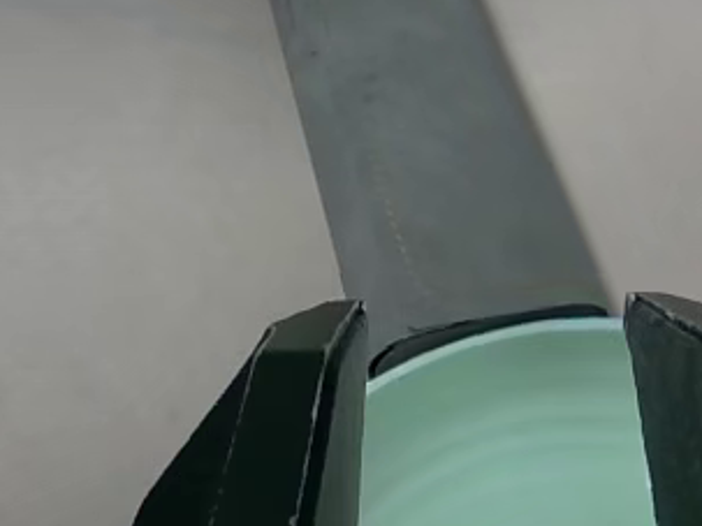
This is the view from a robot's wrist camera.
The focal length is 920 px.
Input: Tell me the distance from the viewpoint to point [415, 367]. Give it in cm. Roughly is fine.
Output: 17 cm
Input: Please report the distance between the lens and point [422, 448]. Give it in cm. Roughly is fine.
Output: 18 cm
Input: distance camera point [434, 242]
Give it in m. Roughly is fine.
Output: 0.19 m
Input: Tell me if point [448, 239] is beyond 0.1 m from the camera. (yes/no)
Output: yes
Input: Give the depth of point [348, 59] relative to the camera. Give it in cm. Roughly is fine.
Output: 21 cm
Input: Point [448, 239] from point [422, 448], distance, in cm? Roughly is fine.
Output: 4 cm
